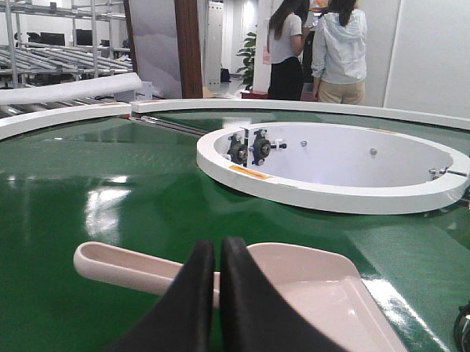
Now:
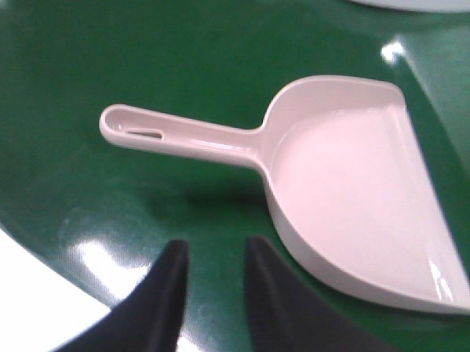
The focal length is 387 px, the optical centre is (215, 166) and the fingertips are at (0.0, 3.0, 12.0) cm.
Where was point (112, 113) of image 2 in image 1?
[87, 247]
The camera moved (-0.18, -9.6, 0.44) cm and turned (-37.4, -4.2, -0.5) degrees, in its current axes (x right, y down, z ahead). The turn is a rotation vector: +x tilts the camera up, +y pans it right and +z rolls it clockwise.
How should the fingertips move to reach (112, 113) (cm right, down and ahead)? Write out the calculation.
Match in image 1: (87, 247)
Lens distortion: small
Corrected for the turn = (87, 247) rotated by (37.4, 4.2, 0.5) degrees = (110, -19)
Parallax in y = -19 - 113 = -132 px
Pixels from centre = -19 - 166 = -185 px
Depth = (focal length · move down - pixels from centre · move ahead) / parallax = (387 · (-9.6) - (-185) · 0.44) / (-132) = (-3715.2 - (-81.4)) / (-132) = -3633.8 / (-132) = 27.5 cm
Right of the camera = (x - centre x) · depth / focal length = (112 - 215) · 27.5 / 387 = -7.3 cm
Down from the camera = (y - centre y) · depth / focal length = (113 - 166) · 27.5 / 387 = -3.8 cm
Offset = (right, down, depth) - fingertips = (-7.3, -3.8, 27.5) - (0.0, 3.0, 12.0) = (-7.3, -6.8, 15.5) cm
Between the fingers? no
